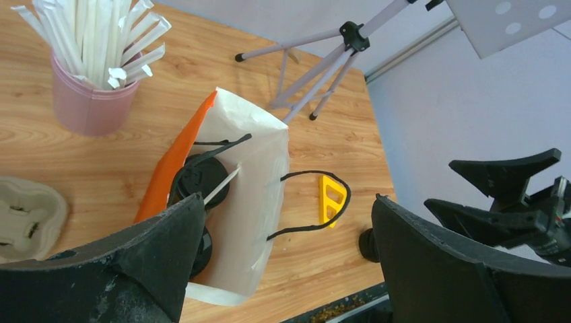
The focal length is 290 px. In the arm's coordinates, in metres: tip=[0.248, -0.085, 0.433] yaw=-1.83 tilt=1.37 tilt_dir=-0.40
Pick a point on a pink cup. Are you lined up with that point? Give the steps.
Pink cup: pixel (89, 110)
Spot straight below the gripper: (139, 264)
Offset right in the image: about -0.120 m
Offset up in the image: about 0.187 m
Image right, in the arm's axes = (cos(yaw), sin(yaw)) = (cos(-1.83), sin(-1.83)) = (-0.256, -0.967)
Image up, in the arm's axes = (-sin(yaw), cos(yaw)) = (0.967, -0.256)
Move = offset right * image right + offset up * image up = -0.120 * (-0.256, -0.967) + 0.187 * (0.967, -0.256) = (0.212, 0.068) m
Target = tip + move = (0.248, -0.085) + (0.212, 0.068) = (0.460, -0.017) m
Length of the move = sqrt(0.212^2 + 0.068^2) = 0.223 m
Lined up (within 0.02 m)? 0.223 >= 0.02, so no
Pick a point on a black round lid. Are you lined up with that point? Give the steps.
Black round lid: pixel (205, 174)
Spot straight below the gripper: (139, 264)
Offset right in the image: about 0.050 m
Offset up in the image: about 0.128 m
Image right, in the arm's axes = (cos(yaw), sin(yaw)) = (cos(-1.83), sin(-1.83)) = (-0.256, -0.967)
Image up, in the arm's axes = (-sin(yaw), cos(yaw)) = (0.967, -0.256)
Move = offset right * image right + offset up * image up = 0.050 * (-0.256, -0.967) + 0.128 * (0.967, -0.256) = (0.111, -0.081) m
Target = tip + move = (0.248, -0.085) + (0.111, -0.081) = (0.359, -0.166) m
Length of the move = sqrt(0.111^2 + (-0.081)^2) = 0.137 m
Lined up (within 0.02 m)? 0.137 >= 0.02, so no
